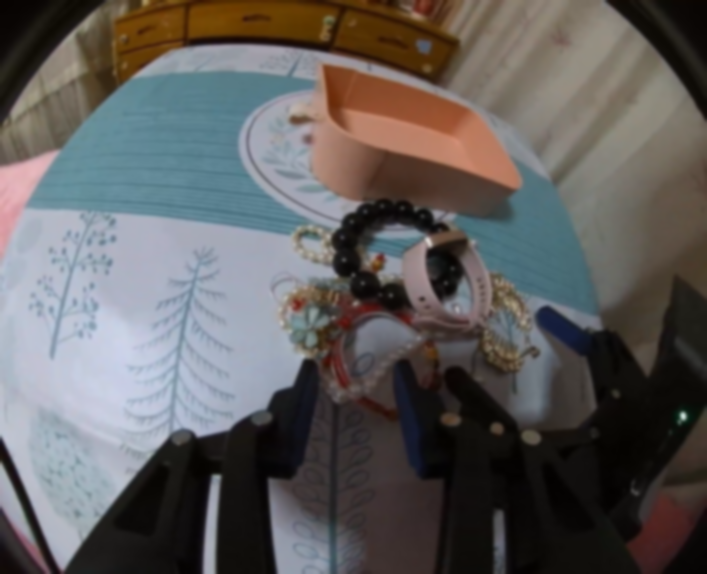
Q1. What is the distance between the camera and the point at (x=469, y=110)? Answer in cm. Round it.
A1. 22

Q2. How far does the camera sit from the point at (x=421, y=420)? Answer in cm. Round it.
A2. 8

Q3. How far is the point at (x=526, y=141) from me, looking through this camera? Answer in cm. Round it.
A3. 37

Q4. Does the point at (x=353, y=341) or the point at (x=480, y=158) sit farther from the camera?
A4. point at (x=480, y=158)

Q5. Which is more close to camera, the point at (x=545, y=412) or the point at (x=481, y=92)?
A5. point at (x=545, y=412)

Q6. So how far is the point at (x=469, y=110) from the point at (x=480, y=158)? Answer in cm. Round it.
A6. 6

